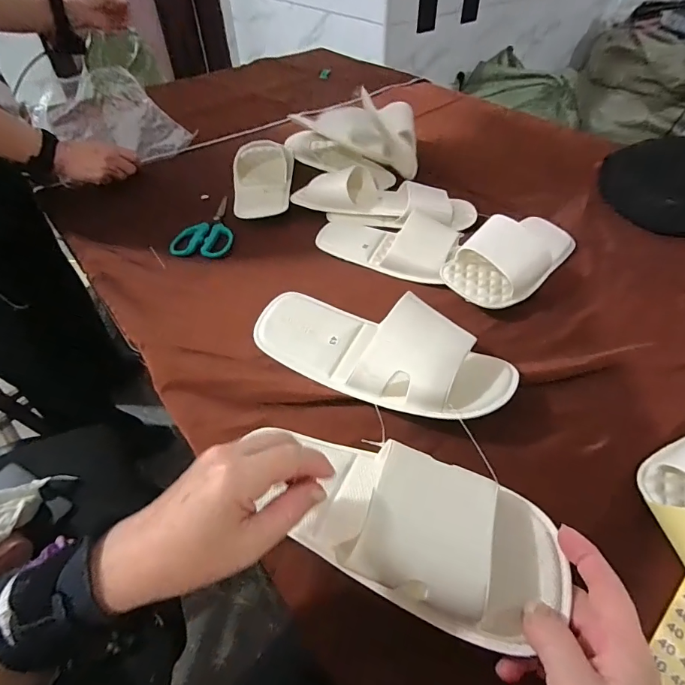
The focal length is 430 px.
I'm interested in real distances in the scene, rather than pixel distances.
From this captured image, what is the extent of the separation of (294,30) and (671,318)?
2358 millimetres

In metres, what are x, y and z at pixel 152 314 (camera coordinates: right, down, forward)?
(-0.267, -0.039, 0.596)

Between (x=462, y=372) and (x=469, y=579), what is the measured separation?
0.690 feet

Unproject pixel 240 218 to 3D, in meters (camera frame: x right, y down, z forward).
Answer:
(-0.163, -0.198, 0.684)

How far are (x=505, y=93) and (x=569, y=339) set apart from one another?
1.660 metres

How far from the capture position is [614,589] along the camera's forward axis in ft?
0.849

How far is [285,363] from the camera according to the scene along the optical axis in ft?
1.513

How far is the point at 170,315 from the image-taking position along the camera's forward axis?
1.956 ft

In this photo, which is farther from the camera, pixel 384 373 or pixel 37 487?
pixel 37 487

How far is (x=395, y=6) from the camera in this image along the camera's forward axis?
1657 mm

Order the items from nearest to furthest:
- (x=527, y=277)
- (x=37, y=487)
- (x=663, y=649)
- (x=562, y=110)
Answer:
(x=663, y=649) → (x=527, y=277) → (x=37, y=487) → (x=562, y=110)

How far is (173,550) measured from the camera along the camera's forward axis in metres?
0.233

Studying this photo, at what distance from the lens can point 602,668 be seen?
22.8 cm

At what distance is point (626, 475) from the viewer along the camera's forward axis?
374 millimetres

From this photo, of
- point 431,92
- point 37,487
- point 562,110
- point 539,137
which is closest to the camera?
point 37,487

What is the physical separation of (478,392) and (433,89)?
1.114 meters

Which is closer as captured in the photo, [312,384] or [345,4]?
[312,384]

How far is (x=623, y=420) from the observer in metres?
0.426

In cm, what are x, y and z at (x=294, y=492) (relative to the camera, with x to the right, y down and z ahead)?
(-3.0, 9.2, 26.3)

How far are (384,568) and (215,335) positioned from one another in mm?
397

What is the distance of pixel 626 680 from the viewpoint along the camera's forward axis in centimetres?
21.9

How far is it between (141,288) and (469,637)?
1.848ft

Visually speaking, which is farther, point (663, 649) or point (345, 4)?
point (345, 4)
